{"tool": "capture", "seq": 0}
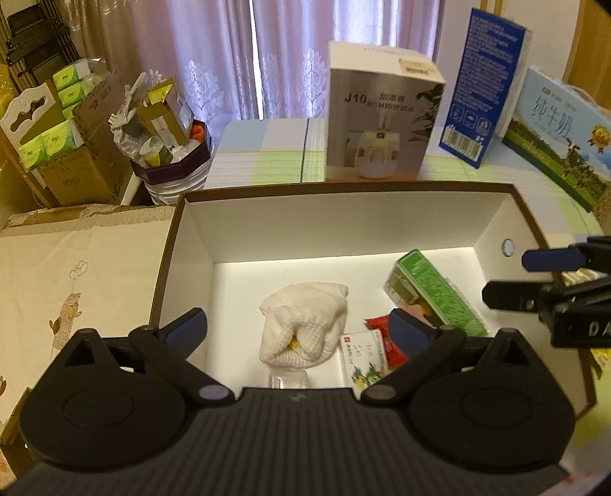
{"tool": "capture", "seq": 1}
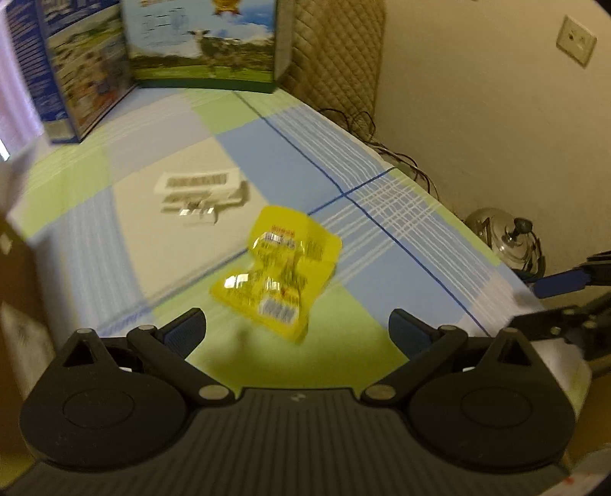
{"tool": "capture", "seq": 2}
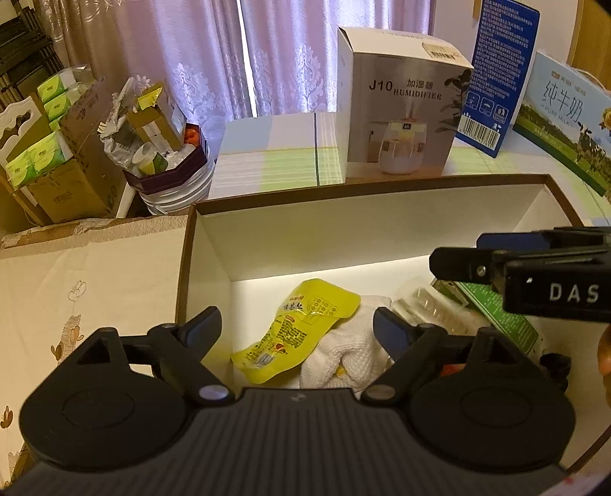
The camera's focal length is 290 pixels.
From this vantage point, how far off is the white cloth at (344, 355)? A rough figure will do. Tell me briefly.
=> That's 19 centimeters.
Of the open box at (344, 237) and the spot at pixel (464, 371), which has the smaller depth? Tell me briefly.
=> The spot at pixel (464, 371) is nearer.
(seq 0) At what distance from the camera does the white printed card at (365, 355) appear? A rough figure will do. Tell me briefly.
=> About 23 centimeters from the camera.
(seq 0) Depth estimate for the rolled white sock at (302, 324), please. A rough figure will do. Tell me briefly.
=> 23 centimeters.
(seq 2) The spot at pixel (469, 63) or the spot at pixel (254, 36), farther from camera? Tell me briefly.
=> The spot at pixel (254, 36) is deeper.
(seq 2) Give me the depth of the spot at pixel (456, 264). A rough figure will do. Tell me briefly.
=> It's 13 centimeters away.
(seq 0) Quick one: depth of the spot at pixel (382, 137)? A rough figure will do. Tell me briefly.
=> Roughly 32 centimeters from the viewpoint.
